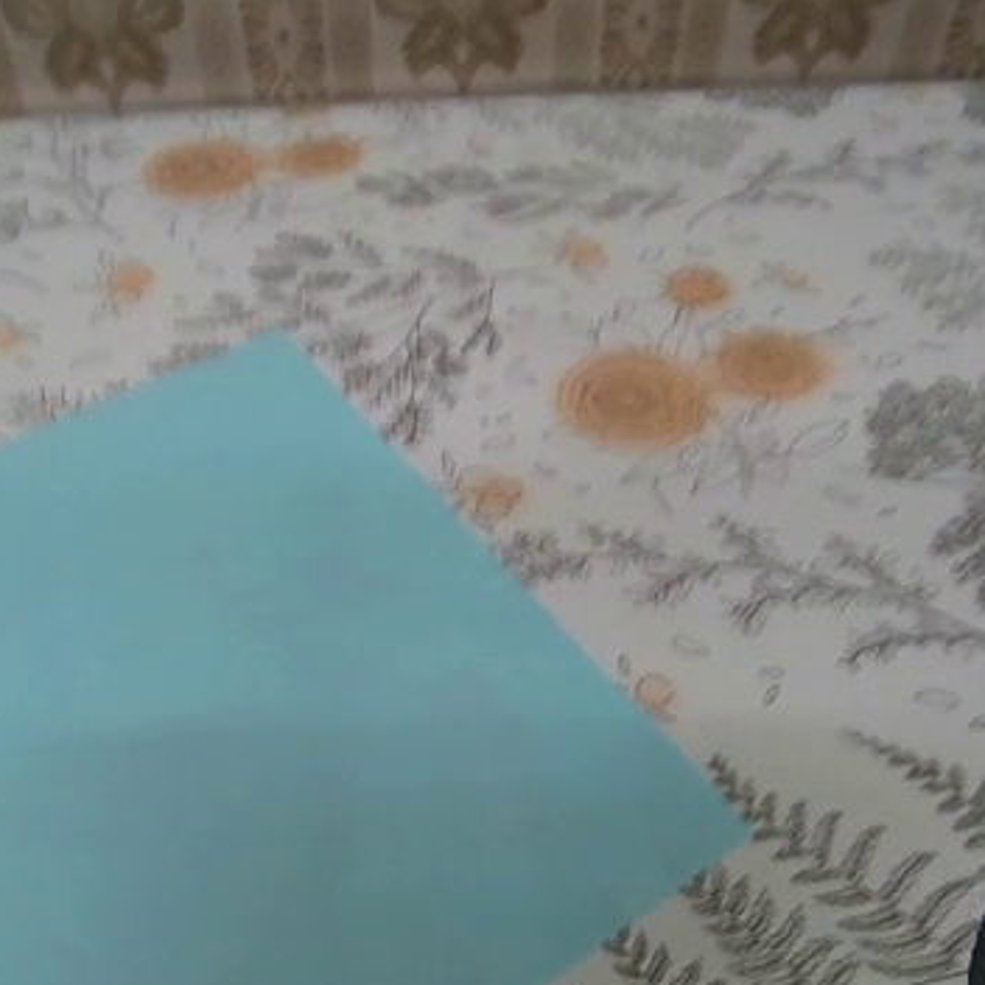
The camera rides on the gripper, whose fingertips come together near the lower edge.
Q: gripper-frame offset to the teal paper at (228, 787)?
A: left 4.2 cm, down 6.6 cm and forward 10.7 cm
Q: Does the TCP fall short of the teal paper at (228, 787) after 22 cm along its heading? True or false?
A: false
